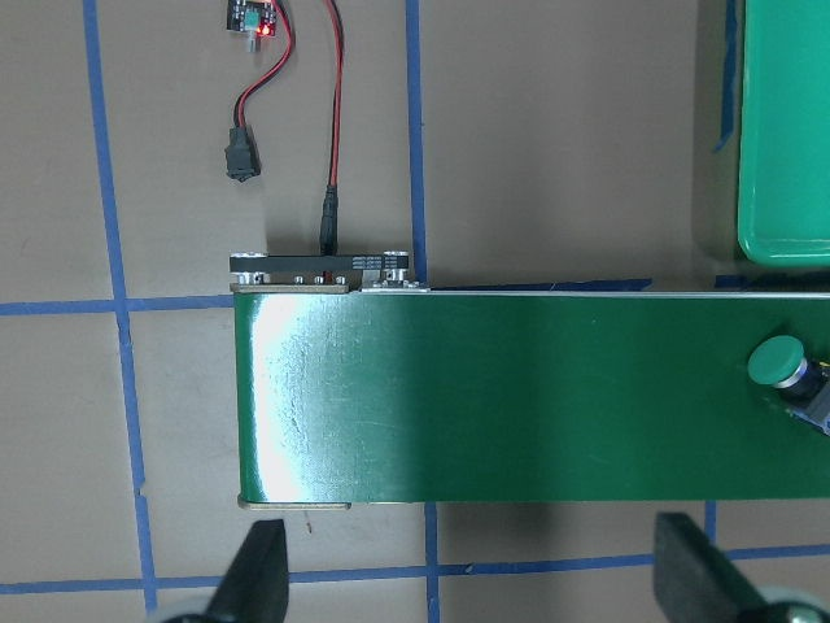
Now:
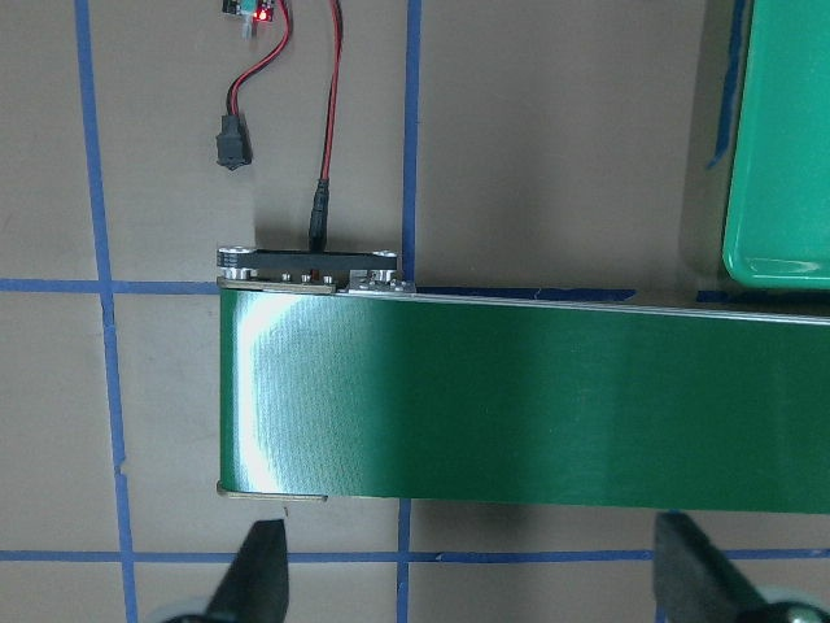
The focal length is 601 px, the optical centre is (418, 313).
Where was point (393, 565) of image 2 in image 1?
[423, 580]
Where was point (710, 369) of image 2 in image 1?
[735, 349]
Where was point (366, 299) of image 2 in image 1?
[379, 296]
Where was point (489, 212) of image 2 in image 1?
[498, 209]
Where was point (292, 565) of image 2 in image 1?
[318, 584]
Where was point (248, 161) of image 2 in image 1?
[257, 172]
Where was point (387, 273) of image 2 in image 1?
[399, 272]
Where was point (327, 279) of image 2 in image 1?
[340, 280]
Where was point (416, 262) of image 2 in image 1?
[429, 262]
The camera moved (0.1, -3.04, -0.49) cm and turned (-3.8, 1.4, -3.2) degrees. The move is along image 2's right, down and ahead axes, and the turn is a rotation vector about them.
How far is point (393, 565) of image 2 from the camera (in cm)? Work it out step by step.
In image 1: (423, 580)
Lens distortion: small
With the camera's turn undone = (423, 580) rotated by (3.8, -1.4, 3.2) degrees = (395, 533)
Parallax in y = 533 − 565 = -32 px
Pixels from centre = 533 − 313 = 220 px
Depth = (focal length × move down − pixels from centre × move ahead) ÷ parallax = (601 × (-3.04) − 220 × (-0.49)) ÷ (-32) = (-1827.04 − (-107.8)) ÷ (-32) = -1719.24 ÷ (-32) = 53.7 cm
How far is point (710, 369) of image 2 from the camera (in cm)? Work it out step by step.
In image 1: (735, 349)
Lens distortion: small
With the camera's turn undone = (735, 349) rotated by (3.8, -1.4, 3.2) degrees = (714, 326)
Parallax in y = 326 − 369 = -43 px
Pixels from centre = 326 − 313 = 13 px
Depth = (focal length × move down − pixels from centre × move ahead) ÷ parallax = (601 × (-3.04) − 13 × (-0.49)) ÷ (-43) = (-1827.04 − (-6.37)) ÷ (-43) = -1820.67 ÷ (-43) = 42.3 cm
